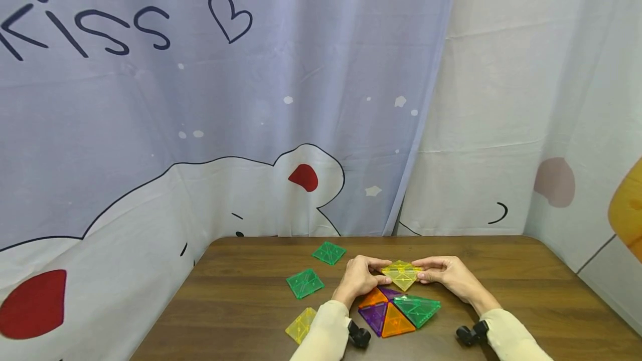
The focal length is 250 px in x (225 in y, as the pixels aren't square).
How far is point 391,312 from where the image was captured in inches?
20.77

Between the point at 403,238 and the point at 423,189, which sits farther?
the point at 403,238

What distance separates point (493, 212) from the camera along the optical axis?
70.9cm

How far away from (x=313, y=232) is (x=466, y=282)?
433 mm

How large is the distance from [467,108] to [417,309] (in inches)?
20.05

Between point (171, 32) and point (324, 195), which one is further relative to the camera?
point (324, 195)

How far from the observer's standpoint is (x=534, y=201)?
0.72m

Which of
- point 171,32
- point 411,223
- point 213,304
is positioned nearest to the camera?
point 171,32

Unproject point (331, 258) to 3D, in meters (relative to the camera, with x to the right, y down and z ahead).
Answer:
(0.021, 0.244, 0.705)

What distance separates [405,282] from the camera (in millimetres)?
604

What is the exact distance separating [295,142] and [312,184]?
0.14 metres

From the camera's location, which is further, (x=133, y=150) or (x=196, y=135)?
(x=196, y=135)

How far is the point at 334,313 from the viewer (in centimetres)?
47.4

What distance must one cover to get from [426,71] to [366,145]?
22.4 cm

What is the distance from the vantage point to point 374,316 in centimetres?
53.3

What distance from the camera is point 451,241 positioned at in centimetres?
75.7

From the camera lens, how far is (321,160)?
2.138ft

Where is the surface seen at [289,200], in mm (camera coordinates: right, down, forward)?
(-105, 62, 742)

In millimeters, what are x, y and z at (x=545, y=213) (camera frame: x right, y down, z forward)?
(631, 99, 703)

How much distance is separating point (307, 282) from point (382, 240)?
0.29 meters

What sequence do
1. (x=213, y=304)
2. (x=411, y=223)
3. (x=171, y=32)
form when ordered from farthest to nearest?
(x=411, y=223) → (x=213, y=304) → (x=171, y=32)

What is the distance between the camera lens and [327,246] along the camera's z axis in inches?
29.67

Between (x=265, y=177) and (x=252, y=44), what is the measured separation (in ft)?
1.18
